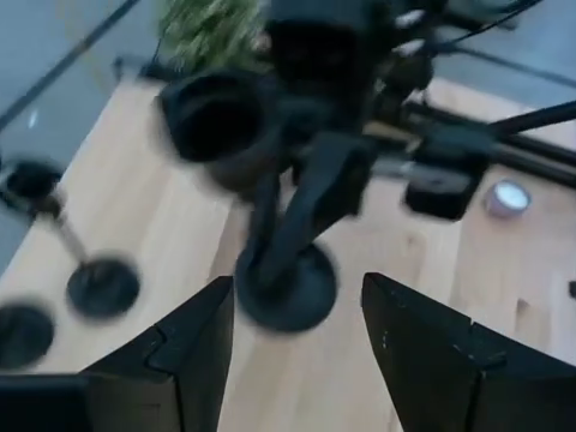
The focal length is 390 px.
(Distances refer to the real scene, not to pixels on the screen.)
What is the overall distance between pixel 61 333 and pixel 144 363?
1.129 ft

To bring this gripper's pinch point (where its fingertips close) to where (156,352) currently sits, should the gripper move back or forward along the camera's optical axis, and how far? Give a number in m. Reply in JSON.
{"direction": "back", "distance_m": 0.047}

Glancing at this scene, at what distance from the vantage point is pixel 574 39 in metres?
2.634

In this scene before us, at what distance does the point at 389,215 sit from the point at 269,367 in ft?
1.001

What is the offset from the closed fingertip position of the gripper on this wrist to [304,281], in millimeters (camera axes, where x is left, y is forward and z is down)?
(-6, 84, 12)

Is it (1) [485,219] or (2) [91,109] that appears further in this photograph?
(2) [91,109]

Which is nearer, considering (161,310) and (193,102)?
(193,102)

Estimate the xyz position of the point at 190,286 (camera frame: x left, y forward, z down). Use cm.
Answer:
(9.7, 37.8, 6.9)

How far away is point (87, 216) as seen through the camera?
40.1cm

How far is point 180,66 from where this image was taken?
59.3 centimetres

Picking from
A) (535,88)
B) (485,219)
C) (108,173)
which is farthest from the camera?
(535,88)

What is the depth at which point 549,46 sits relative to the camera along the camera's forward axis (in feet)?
8.384

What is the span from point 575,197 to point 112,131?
0.758 m

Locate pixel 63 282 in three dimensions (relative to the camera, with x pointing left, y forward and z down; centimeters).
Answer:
(21.9, 36.1, 6.5)

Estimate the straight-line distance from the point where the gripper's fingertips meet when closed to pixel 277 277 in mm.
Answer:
67

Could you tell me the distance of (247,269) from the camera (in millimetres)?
176

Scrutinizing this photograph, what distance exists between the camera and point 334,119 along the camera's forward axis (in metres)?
0.209

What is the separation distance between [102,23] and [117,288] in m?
2.327

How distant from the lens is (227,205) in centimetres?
43.3

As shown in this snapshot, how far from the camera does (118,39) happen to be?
6.852 ft

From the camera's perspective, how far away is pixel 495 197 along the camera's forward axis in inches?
25.61

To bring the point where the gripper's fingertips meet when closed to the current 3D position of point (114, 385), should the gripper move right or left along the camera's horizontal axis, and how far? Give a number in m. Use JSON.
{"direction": "left", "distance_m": 0.020}

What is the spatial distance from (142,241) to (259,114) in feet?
0.841

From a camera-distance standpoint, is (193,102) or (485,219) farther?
(485,219)

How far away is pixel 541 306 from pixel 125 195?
1.949 ft

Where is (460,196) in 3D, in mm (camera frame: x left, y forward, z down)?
(-89, 209, -10)

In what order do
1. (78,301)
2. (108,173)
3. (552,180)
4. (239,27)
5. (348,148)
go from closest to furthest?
(348,148)
(78,301)
(108,173)
(239,27)
(552,180)
